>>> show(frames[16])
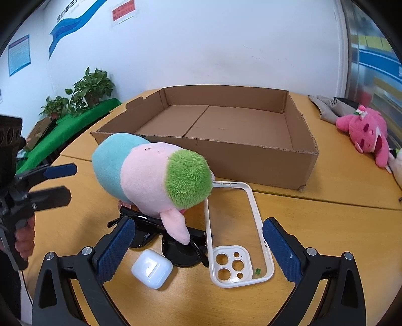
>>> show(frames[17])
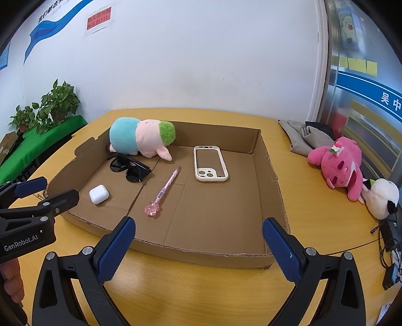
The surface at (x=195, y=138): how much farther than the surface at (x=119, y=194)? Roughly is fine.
6 inches, approximately.
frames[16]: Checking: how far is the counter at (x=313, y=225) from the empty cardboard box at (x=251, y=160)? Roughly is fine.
About 5 inches, straight-line.
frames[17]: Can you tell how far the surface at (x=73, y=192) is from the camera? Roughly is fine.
Somewhere near 5 inches.
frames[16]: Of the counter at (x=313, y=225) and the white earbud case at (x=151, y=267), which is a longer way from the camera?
Looks like the counter.
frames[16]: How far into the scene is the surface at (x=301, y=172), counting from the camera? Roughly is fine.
It's about 8 inches away.
